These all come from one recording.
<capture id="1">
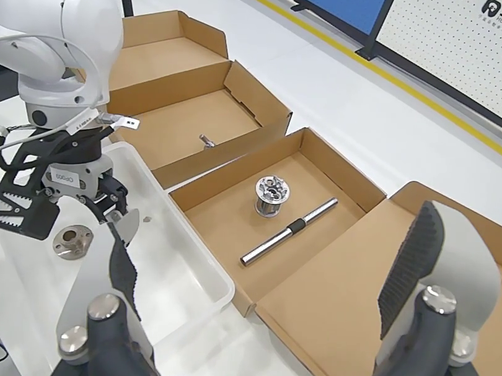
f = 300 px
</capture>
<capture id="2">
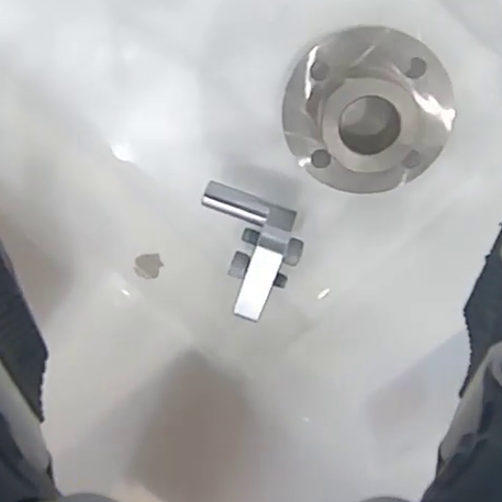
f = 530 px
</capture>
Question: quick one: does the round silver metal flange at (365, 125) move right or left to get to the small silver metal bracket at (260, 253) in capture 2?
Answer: Left

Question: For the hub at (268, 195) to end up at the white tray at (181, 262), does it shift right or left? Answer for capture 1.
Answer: Left

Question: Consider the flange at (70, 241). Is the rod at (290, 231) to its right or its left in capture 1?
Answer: Right

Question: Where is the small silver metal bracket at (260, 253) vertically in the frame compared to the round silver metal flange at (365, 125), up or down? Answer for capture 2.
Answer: Down

